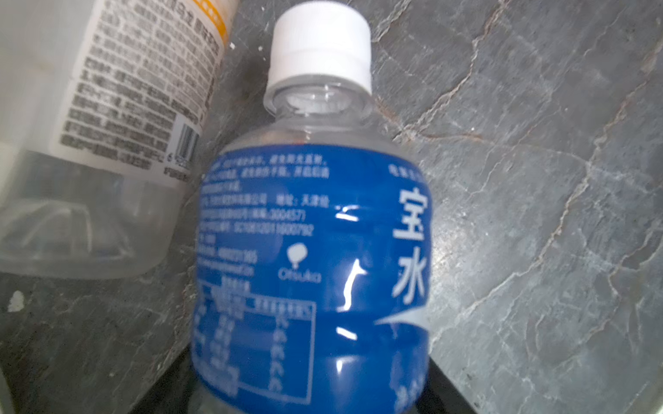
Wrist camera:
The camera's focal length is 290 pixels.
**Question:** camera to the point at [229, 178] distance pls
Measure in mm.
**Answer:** 61

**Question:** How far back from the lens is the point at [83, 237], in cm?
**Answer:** 6.3

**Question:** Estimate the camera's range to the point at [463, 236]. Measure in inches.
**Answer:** 5.1

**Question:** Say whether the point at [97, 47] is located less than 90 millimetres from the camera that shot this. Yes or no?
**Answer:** yes

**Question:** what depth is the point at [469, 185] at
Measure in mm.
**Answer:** 130

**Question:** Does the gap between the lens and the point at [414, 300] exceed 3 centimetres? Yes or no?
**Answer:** yes

